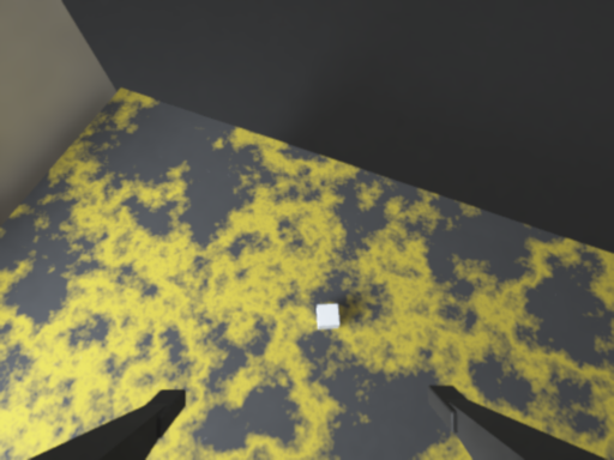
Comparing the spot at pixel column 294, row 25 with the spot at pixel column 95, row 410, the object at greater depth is the spot at pixel column 294, row 25.
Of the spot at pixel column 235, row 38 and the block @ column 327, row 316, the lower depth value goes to the block @ column 327, row 316.
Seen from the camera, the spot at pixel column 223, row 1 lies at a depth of 71 inches.
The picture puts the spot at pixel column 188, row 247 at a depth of 20 inches.
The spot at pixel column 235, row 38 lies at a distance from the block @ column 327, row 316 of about 65 inches.
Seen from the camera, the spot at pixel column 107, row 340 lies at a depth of 18 inches.
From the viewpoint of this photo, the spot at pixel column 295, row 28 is 68 inches away.
